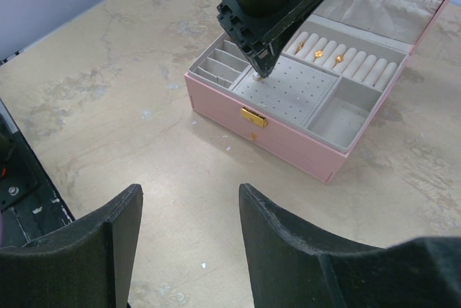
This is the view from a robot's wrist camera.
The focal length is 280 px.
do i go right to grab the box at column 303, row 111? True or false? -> True.
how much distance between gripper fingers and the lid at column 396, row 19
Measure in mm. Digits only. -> 368
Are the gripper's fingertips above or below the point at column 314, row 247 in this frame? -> Above.
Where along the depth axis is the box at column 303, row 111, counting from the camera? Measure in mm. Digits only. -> 333
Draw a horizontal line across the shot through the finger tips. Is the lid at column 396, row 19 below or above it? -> Above.
